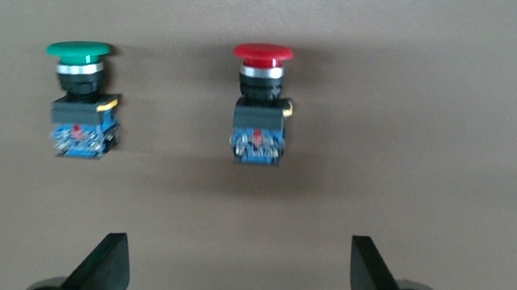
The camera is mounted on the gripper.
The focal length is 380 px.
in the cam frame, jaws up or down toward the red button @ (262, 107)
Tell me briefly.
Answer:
That's a move up.
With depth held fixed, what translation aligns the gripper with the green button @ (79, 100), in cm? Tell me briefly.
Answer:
The offset is 11.8 centimetres left and 5.3 centimetres up.
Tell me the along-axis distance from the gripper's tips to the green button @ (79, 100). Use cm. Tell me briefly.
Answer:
10.5 centimetres forward.
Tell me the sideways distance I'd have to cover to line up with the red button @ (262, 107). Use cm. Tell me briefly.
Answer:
It comes to 0.8 centimetres right.
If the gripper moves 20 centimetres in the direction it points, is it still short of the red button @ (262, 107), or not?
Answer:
Nope.
